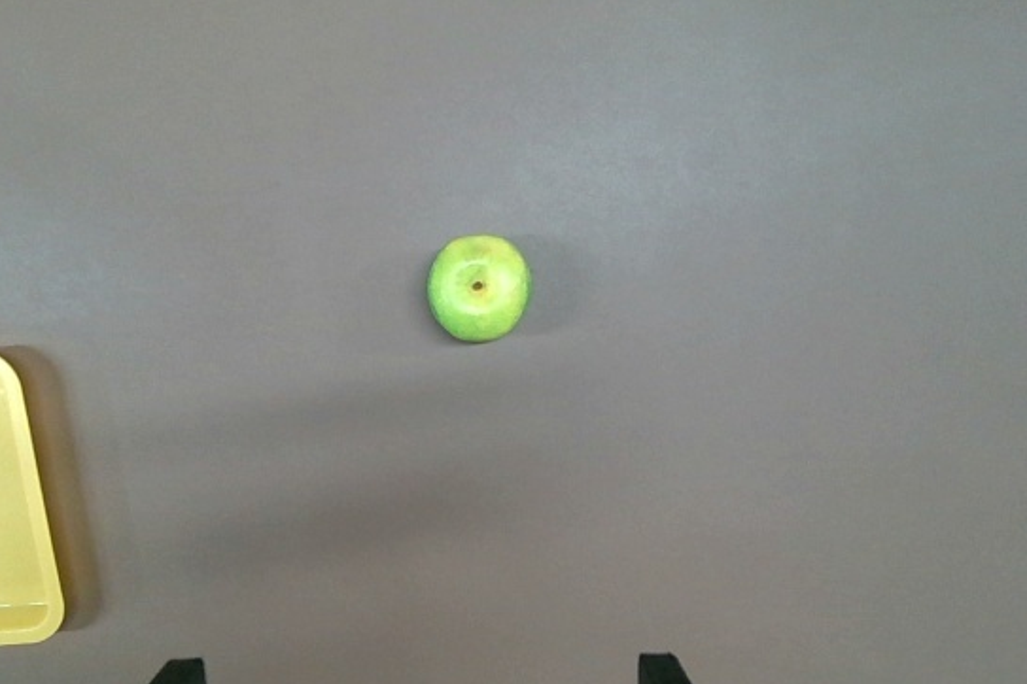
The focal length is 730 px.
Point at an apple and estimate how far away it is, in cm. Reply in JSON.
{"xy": [477, 273], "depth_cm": 53.2}
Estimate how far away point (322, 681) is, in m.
0.670
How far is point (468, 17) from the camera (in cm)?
56.3
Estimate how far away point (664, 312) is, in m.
0.596
